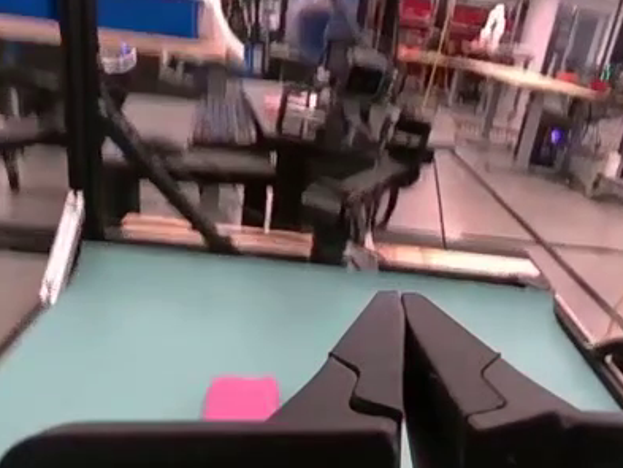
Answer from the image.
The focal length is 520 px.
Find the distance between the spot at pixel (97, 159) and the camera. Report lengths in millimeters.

roughly 793 millimeters

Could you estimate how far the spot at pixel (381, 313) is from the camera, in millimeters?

roughly 91 millimeters

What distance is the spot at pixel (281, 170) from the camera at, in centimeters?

roughly 119.2 centimeters

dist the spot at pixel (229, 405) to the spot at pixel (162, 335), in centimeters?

roughly 17.0 centimeters

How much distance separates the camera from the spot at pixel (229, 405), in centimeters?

roughly 54.8 centimeters

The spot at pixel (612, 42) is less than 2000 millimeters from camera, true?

no

